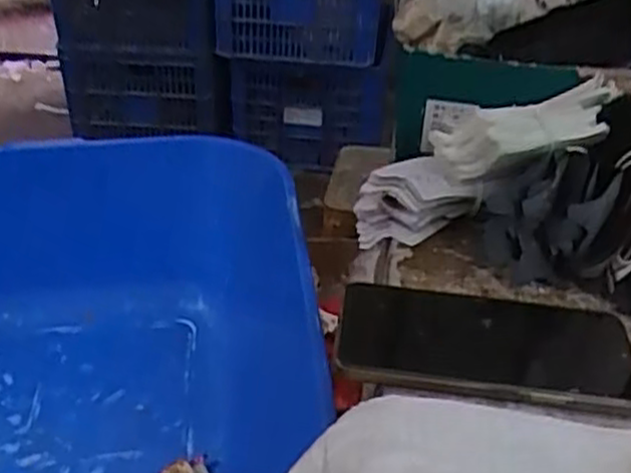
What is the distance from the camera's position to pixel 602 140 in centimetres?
54.0

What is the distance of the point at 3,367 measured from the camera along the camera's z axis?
0.77 metres

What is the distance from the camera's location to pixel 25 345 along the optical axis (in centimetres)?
80.1

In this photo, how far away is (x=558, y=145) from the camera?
536 mm

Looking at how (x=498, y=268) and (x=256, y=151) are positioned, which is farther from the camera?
(x=256, y=151)

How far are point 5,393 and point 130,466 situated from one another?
165 millimetres

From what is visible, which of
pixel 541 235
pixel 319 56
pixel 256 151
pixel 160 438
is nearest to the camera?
pixel 541 235

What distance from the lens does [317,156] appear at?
79.31 inches

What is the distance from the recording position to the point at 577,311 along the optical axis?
469 millimetres

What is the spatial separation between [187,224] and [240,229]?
8.1 cm

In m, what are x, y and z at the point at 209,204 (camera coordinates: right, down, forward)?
(-0.112, -0.033, 0.815)

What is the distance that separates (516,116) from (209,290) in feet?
1.32

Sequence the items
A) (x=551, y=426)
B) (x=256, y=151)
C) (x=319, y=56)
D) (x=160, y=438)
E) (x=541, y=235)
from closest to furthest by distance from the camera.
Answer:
(x=551, y=426) → (x=541, y=235) → (x=160, y=438) → (x=256, y=151) → (x=319, y=56)

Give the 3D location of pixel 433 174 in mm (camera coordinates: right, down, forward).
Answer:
(83, -43, 538)

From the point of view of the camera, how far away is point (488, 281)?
1.631ft

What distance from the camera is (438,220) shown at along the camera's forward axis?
21.37 inches

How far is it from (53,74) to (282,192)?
185.5cm

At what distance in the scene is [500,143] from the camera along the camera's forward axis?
522 mm

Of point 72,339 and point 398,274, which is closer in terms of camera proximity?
point 398,274

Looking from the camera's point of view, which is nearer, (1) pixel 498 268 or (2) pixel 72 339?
(1) pixel 498 268

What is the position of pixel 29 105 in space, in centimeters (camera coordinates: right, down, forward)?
(-83.4, -38.2, 225.2)

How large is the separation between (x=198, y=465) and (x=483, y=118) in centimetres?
37.2

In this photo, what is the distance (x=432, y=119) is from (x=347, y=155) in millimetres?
783
